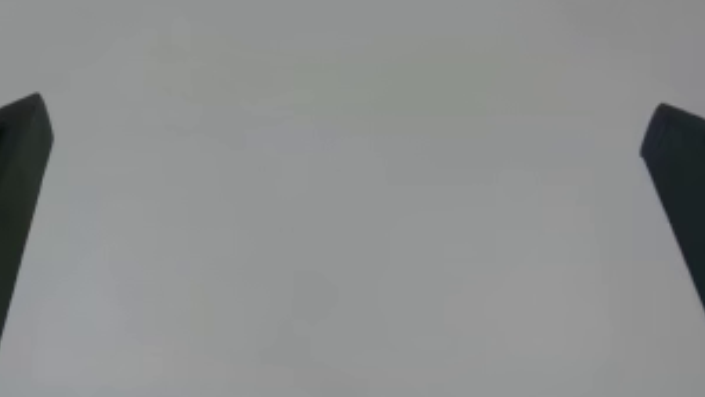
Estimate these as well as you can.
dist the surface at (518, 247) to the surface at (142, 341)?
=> About 14.1 centimetres.
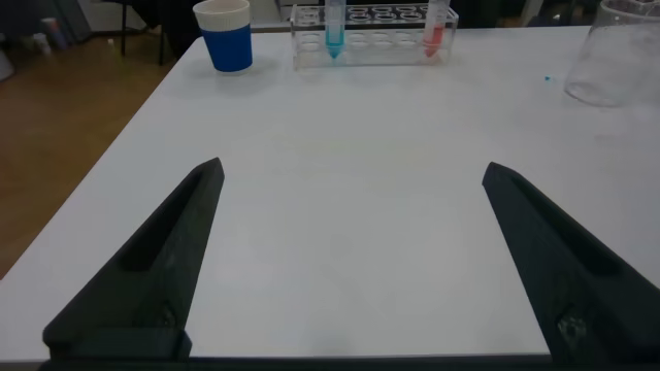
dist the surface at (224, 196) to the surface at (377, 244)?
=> About 14.9 centimetres.
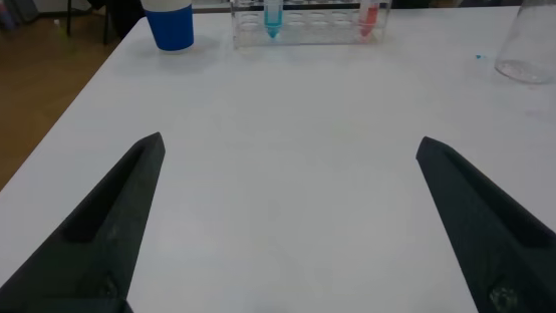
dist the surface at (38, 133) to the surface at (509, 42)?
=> About 178.9 centimetres.
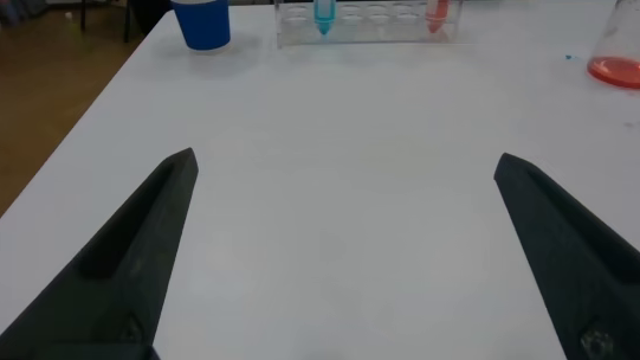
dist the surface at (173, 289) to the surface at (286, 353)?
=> About 8.7 centimetres.
